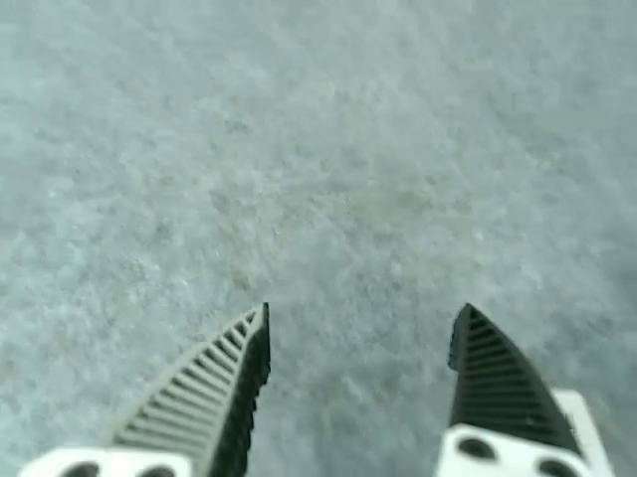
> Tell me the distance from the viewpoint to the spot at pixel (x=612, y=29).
Roughly 11.0 in
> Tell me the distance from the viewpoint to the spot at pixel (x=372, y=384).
Roughly 7.1 in
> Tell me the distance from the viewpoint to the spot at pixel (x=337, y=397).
Roughly 7.0 in
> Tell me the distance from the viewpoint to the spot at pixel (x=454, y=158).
Roughly 9.2 in
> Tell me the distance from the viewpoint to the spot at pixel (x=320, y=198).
Roughly 8.7 in
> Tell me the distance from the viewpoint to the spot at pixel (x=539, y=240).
Roughly 8.4 in
